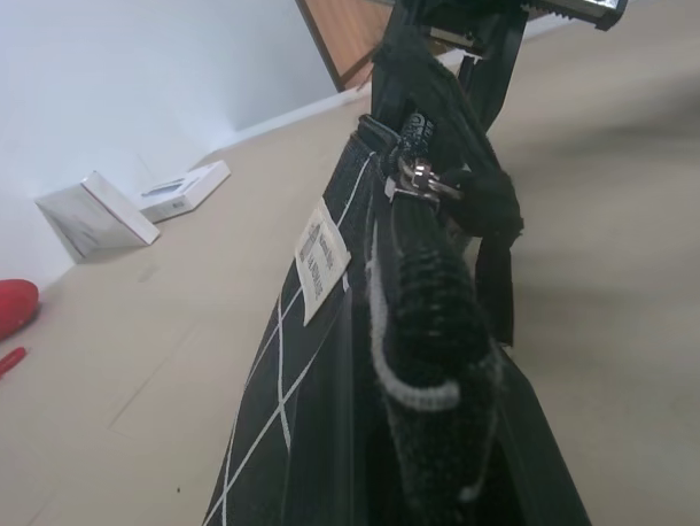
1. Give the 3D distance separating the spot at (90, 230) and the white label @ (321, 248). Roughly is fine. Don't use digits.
Five hundred sixty-six millimetres.
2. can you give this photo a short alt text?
black fabric item with white lines and a metal clasp, seen up close above a beige floor.
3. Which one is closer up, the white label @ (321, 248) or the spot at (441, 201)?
The spot at (441, 201).
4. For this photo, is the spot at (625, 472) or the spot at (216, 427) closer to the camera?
The spot at (625, 472).
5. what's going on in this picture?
a close, tilted view shows a black fabric item with white crisscross lines and a metal clasp, with a pale floor, two white boxes and some red objects behind it.
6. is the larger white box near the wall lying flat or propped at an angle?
it looks propped at an angle.
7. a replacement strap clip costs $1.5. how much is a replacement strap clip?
it costs $1.5.
